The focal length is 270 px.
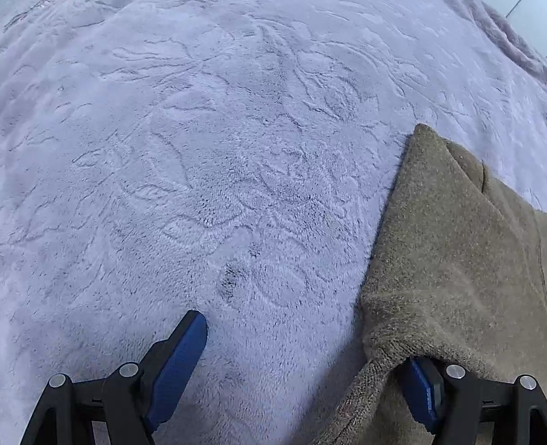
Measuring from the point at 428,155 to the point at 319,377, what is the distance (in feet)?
0.446

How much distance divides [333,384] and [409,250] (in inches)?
2.82

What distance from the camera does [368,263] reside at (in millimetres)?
123

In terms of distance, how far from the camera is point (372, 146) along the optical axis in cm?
14.7

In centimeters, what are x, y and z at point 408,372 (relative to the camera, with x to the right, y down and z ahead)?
(4.6, 5.1, 7.6)

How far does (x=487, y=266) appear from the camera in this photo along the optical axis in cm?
12.3

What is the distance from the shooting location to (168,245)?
0.105 metres

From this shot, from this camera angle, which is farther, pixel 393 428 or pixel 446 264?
pixel 446 264

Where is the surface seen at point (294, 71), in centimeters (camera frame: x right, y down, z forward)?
(1.2, -9.6, 15.4)

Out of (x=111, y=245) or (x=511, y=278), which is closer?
(x=111, y=245)

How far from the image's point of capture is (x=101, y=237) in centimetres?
9.9

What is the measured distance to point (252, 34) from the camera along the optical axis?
0.160m

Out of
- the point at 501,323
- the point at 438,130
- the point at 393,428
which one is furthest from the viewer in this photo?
the point at 438,130

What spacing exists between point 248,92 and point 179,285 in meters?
0.107

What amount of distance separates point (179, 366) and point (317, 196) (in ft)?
0.309

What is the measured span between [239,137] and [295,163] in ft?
0.099

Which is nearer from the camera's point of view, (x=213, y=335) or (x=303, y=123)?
(x=213, y=335)

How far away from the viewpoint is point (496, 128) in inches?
7.94

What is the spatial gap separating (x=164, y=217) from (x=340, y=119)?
4.30 inches

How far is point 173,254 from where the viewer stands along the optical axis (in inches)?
4.11

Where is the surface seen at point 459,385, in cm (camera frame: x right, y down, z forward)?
(5.4, 4.7, 5.5)

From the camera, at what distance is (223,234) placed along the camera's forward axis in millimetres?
112

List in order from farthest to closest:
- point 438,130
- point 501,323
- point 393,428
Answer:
1. point 438,130
2. point 501,323
3. point 393,428
